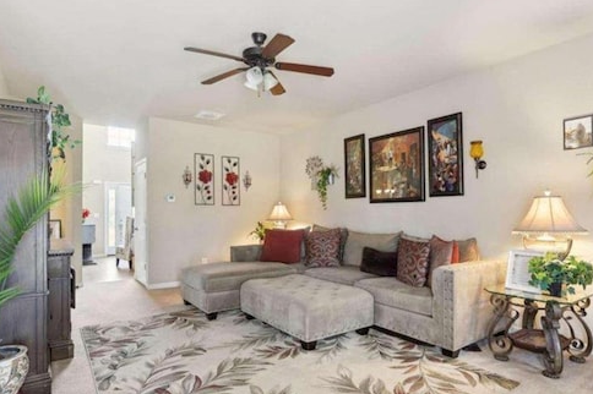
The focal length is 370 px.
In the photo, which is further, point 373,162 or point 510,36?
point 373,162

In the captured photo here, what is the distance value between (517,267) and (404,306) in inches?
38.2

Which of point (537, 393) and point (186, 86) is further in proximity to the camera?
point (186, 86)

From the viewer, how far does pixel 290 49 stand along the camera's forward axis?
10.9 ft

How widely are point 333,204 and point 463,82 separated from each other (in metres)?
2.45

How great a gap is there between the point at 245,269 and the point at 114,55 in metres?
2.56

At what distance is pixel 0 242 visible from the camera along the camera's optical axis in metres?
2.27

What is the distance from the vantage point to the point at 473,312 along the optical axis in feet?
9.78

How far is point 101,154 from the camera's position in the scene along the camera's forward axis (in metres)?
10.4

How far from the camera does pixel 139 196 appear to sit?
21.0 feet

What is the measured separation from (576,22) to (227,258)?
5.24 metres

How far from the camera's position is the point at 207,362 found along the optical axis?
286cm

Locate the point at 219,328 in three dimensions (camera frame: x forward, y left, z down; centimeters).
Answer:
(372, 76, 132)

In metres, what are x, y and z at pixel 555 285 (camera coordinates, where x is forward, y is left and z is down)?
(2.66, -1.91, 0.66)

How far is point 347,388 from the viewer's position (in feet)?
7.87

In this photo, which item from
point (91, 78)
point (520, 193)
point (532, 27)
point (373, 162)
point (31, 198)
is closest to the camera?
point (31, 198)

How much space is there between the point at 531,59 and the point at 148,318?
4.60 m

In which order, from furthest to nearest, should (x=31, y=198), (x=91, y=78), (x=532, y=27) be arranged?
(x=91, y=78) > (x=532, y=27) > (x=31, y=198)

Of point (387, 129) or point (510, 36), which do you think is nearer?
point (510, 36)

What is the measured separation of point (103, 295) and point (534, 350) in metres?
5.20

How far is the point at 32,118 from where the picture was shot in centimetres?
244

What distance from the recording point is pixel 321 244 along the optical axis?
4837 mm

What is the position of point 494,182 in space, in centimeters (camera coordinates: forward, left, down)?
(359, -194, -14)
